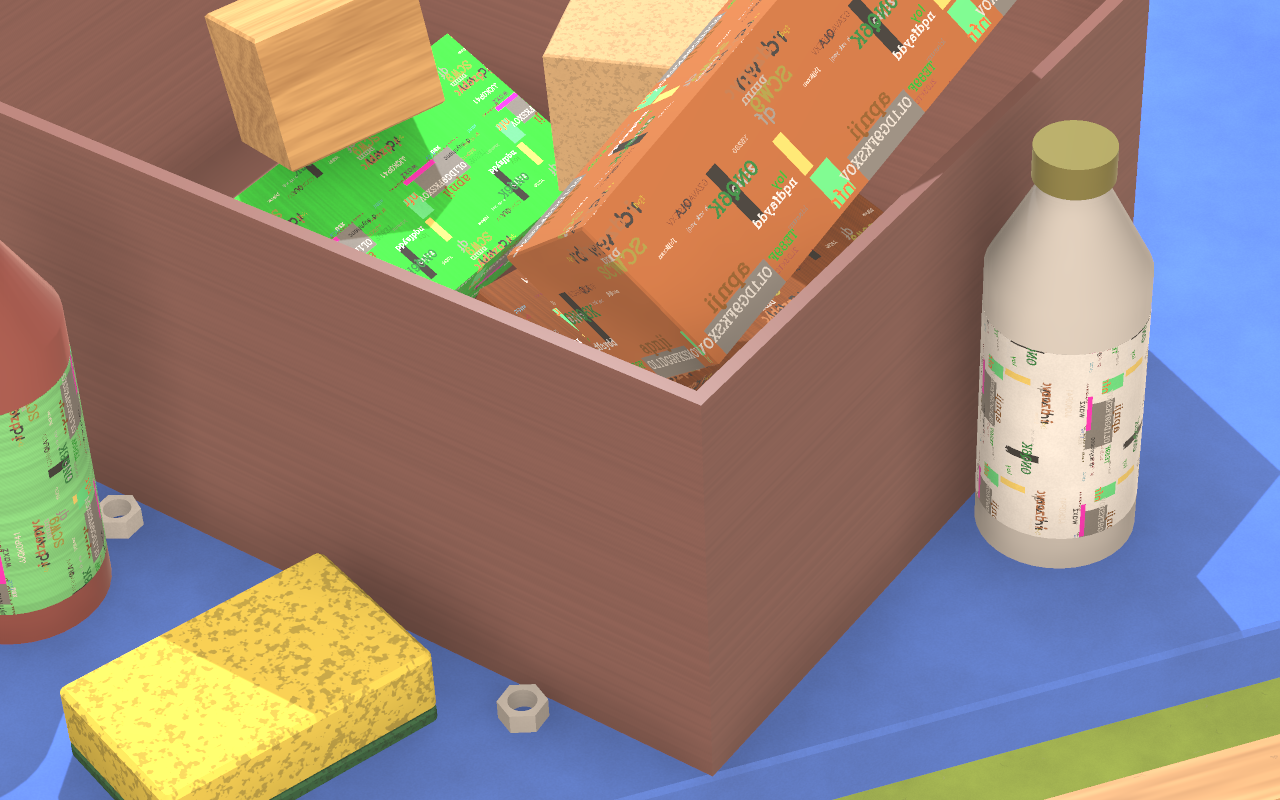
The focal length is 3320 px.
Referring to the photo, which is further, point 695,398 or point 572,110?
point 572,110

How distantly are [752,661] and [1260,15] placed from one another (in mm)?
514

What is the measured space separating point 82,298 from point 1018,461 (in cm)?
35.2

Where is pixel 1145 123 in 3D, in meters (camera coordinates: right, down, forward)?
(0.223, -0.122, 1.464)

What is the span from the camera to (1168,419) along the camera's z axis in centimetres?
130.9

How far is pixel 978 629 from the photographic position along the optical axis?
122.1 centimetres

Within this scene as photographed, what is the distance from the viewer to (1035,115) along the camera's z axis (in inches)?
47.30

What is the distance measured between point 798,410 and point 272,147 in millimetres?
306

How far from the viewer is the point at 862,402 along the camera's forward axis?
1163 mm

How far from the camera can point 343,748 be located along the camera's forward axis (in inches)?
46.02

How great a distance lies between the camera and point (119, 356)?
4.082 feet

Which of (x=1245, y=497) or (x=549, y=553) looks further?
(x=1245, y=497)

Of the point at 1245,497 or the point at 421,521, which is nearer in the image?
the point at 421,521

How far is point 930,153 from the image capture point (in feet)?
4.451

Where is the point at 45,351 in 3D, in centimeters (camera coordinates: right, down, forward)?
(-20.9, -1.7, 116.7)

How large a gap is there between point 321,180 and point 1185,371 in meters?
0.356

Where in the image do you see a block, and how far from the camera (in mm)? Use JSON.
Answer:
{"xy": [322, 72], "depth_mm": 1314}

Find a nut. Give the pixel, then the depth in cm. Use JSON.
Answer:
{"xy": [123, 509], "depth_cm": 128.5}

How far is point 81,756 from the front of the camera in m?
1.180
